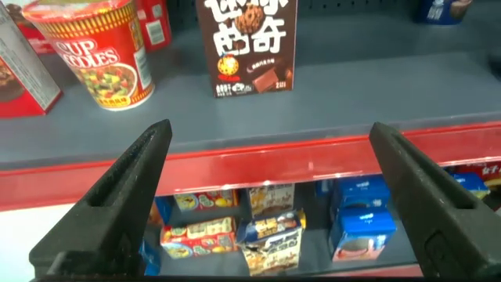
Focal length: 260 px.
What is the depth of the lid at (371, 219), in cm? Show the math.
Real size ≈ 8.5 cm
Edge pixels: (341, 220), (392, 219)
Apparent size = sqrt((392 - 341)^2 + (220 - 219)^2) = 51 px
Depth = focal length * real size / apparent size = 260 * 8.5 / 51 = 43.3 cm
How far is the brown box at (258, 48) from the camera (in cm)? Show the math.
Real size ≈ 8.1 cm
Edge pixels: (205, 48), (294, 48)
Apparent size = 294 - 205 = 89 px
Depth = focal length * real size / apparent size = 260 * 8.1 / 89 = 23.7 cm
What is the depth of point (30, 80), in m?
0.254
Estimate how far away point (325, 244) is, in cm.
51.9
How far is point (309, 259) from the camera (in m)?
0.502
